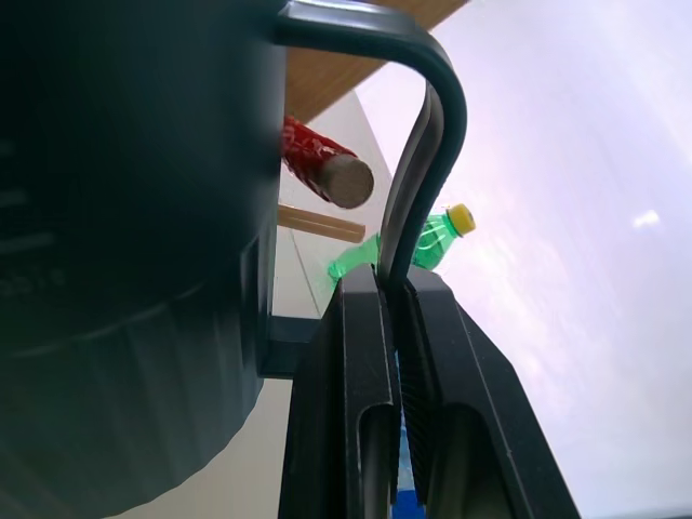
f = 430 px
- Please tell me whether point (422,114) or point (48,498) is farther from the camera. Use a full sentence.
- Comparing point (48,498) and point (422,114), the more distant object is point (48,498).
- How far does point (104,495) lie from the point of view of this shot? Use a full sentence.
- The estimated depth of point (104,495) from the camera is 4 inches.
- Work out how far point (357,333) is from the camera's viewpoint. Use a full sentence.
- From the lens, point (357,333) is about 3 inches away.
